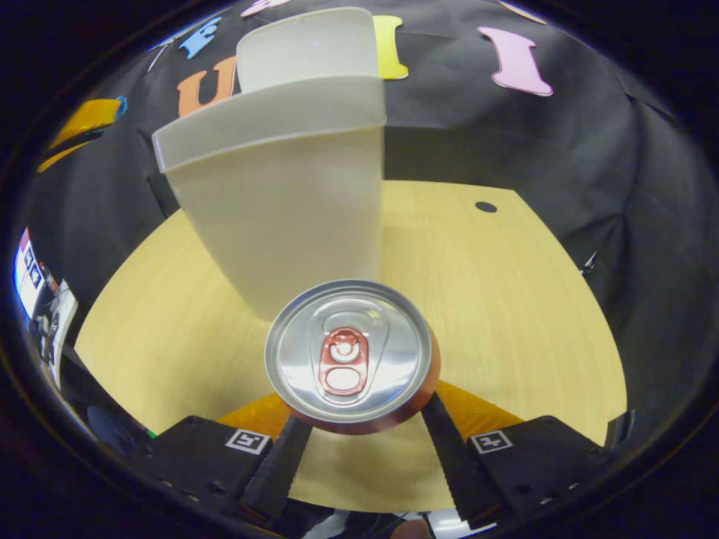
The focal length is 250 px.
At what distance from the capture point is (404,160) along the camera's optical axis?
1.924 feet

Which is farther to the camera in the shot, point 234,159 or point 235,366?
point 235,366

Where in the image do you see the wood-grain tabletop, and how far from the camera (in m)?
(511, 299), 0.300 m

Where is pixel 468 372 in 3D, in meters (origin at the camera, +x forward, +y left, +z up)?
(0.233, -0.125, -0.135)

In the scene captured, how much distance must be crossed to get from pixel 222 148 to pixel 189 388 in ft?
1.086

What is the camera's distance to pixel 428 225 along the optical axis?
46.0cm

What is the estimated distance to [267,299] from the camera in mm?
268

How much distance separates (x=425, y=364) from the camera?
0.082m

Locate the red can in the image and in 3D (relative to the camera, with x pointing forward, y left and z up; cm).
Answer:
(348, 353), at (8.9, 0.5, -3.8)

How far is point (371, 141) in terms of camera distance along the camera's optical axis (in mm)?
150

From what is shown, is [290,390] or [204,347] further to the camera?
[204,347]

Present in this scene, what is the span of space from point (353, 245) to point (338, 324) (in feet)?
0.426

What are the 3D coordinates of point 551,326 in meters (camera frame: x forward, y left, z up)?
(0.251, -0.275, -0.091)

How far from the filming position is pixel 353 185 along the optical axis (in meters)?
0.174

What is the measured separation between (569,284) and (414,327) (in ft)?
1.330

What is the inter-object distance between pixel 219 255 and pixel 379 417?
22.6 centimetres

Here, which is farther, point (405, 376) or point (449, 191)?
point (449, 191)

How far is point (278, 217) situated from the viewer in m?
0.183

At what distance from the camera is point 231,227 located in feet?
0.621
